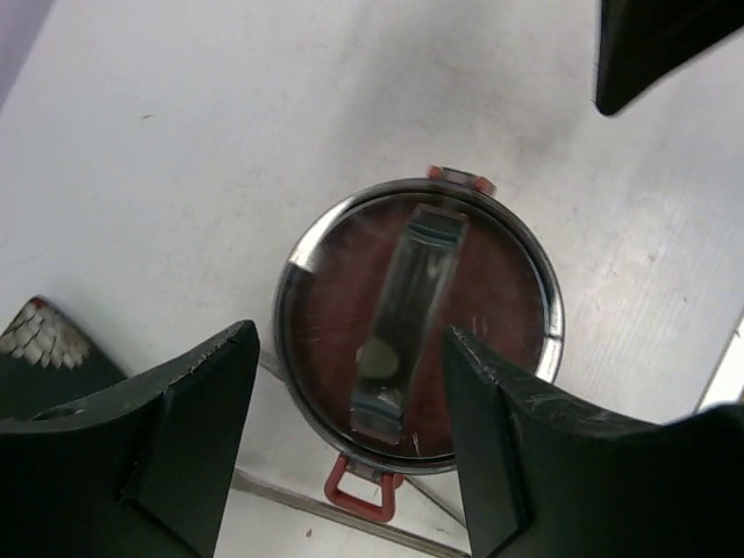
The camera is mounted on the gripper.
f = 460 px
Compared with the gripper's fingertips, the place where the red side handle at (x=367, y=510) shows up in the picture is lower.
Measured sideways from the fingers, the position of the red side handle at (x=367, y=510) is 0.8 centimeters to the right.
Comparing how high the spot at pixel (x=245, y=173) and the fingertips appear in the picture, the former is higher.
